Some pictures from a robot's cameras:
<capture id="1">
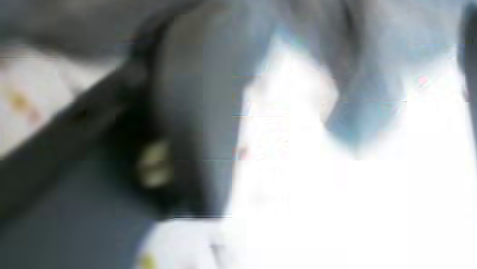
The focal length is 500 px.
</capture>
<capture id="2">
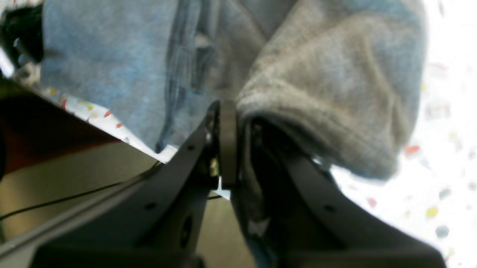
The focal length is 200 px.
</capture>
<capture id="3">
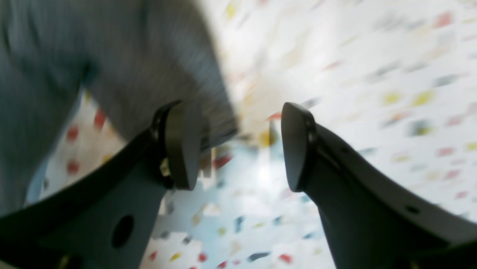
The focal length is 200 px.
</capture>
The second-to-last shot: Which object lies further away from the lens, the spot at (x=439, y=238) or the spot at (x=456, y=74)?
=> Probably the spot at (x=439, y=238).
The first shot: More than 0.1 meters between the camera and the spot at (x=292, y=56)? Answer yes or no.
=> yes
